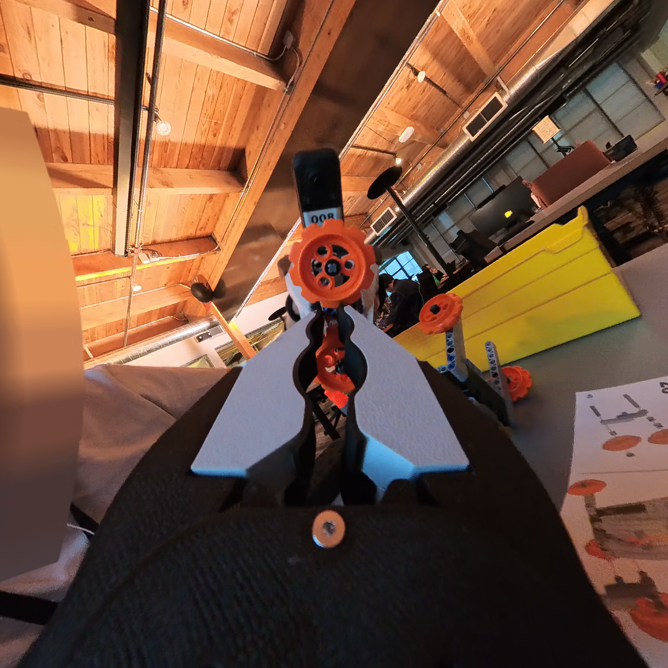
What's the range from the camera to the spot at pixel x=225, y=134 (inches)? roughly 122.1 in
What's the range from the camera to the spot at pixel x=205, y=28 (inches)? roughly 86.3 in
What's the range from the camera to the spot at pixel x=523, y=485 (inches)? roughly 2.4 in
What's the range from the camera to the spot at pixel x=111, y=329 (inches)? roughly 189.5 in
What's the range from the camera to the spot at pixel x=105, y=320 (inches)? roughly 166.3 in
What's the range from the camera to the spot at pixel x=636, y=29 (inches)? roughly 183.7 in
